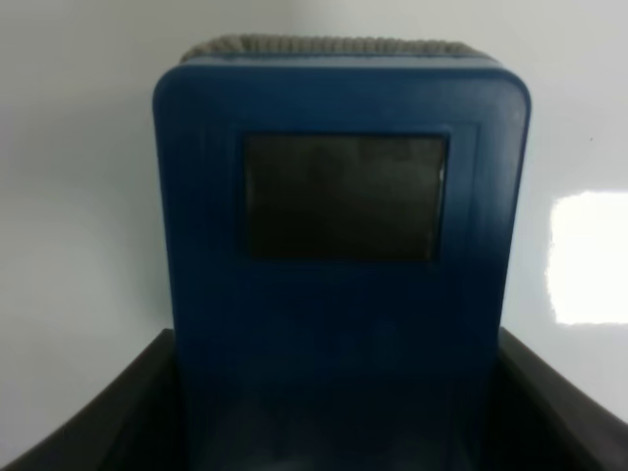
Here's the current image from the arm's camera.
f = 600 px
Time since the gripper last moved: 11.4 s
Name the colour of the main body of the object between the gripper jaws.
dark blue
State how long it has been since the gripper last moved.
11.4 s
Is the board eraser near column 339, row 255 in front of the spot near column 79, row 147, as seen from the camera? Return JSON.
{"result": true}
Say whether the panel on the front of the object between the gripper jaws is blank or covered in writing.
blank
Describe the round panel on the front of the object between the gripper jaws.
The panel is rectangular rather than round, and it is dark.
